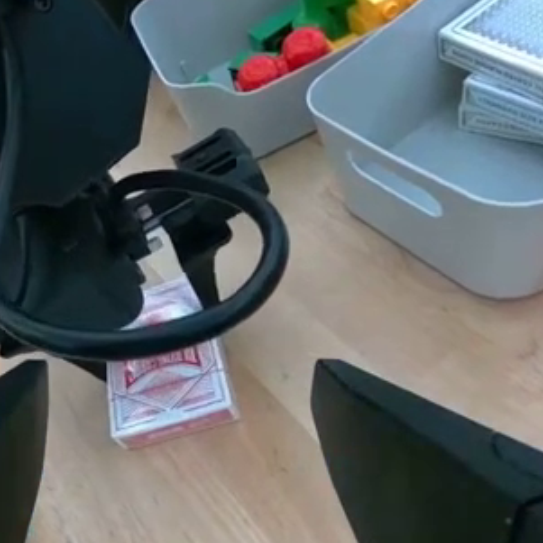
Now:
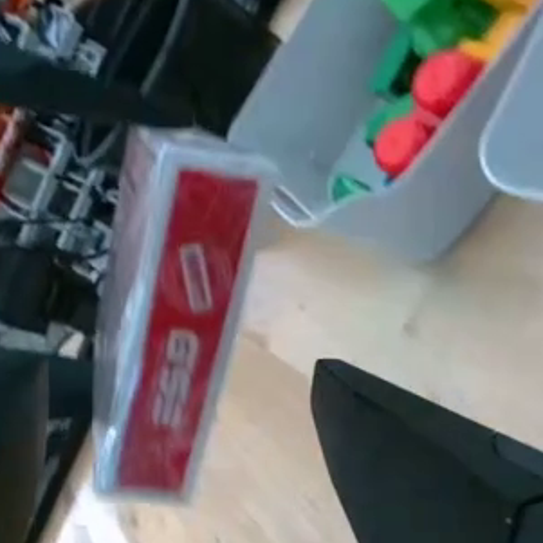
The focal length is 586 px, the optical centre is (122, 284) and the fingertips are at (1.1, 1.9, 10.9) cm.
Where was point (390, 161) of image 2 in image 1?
[247, 79]
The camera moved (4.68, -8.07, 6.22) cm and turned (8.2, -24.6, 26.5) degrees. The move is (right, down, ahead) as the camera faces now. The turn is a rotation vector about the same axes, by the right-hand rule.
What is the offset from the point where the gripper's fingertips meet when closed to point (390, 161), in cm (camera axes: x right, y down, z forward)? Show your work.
Same point in image 1: (247, 79)
Lens distortion: small
Without the rotation = (247, 79) rotated by (-8.2, 24.6, -26.5) degrees = (423, 43)
Shift in y = 43 - 161 = -118 px
Pixels from centre = 43 - 284 = -241 px
Depth = (focal length * move down - pixels from centre * move ahead) / shift = (586 * (-8.07) - (-241) * 6.22) / (-118) = (-4729.02 - (-1499.02)) / (-118) = -3230 / (-118) = 27.4 cm
Right of the camera = (x - centre x) * depth / focal length = (390 - 122) * 27.4 / 586 = 12.5 cm
Down from the camera = (y - centre y) * depth / focal length = (161 - 284) * 27.4 / 586 = -5.8 cm
From the fingertips = (right, down, depth) - fingertips = (12.5, -5.8, 27.4) - (1.1, 1.9, 10.9) = (11.4, -7.7, 16.5) cm
Between the fingers? no
